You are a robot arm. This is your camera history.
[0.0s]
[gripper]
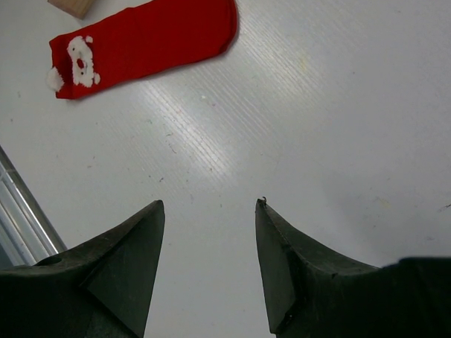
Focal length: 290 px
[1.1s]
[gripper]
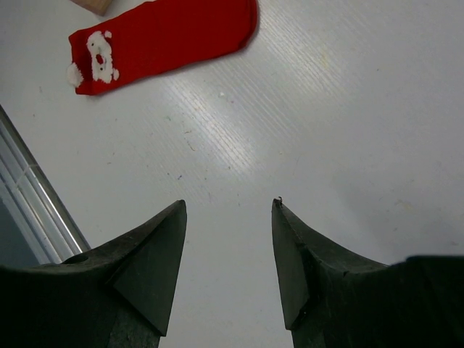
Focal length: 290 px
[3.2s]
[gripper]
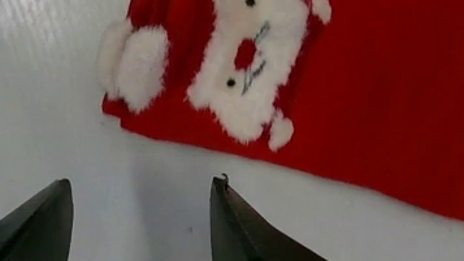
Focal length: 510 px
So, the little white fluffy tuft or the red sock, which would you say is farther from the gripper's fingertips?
red sock
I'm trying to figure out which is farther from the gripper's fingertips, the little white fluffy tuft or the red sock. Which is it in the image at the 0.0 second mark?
little white fluffy tuft
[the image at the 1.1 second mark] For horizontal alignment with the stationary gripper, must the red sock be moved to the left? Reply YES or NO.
NO
